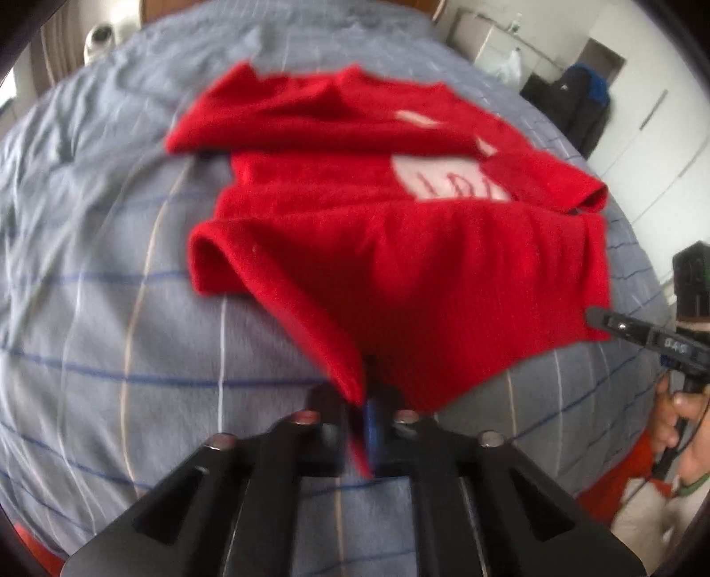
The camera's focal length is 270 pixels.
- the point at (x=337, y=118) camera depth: 19.8 cm
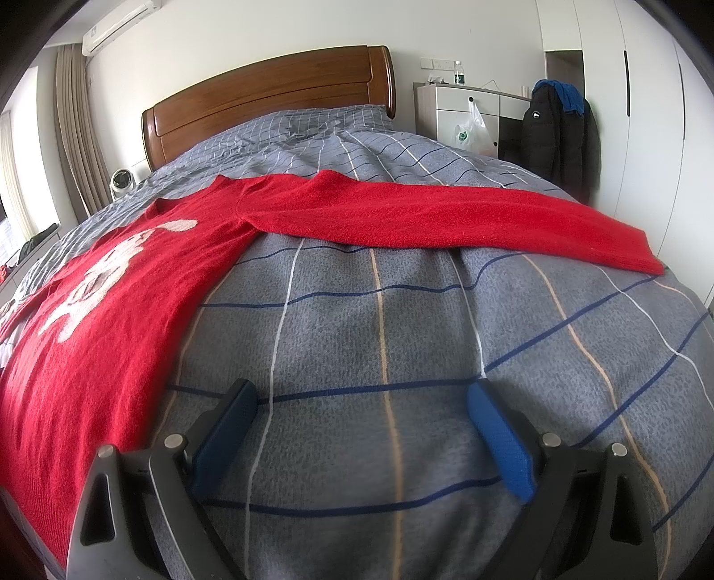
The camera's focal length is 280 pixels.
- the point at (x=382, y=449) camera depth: 7.9 cm
